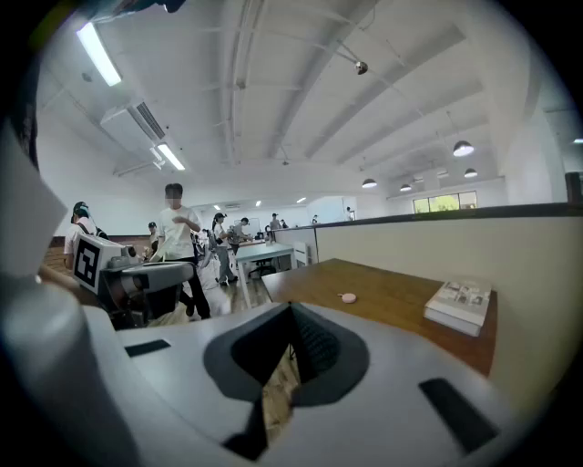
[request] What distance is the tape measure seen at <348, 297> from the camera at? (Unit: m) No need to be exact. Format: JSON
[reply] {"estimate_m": 0.5}
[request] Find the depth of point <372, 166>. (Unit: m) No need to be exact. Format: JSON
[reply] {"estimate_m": 4.8}
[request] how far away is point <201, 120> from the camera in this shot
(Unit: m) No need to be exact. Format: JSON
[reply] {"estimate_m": 2.0}
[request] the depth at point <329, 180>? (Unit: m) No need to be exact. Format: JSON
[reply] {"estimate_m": 4.9}
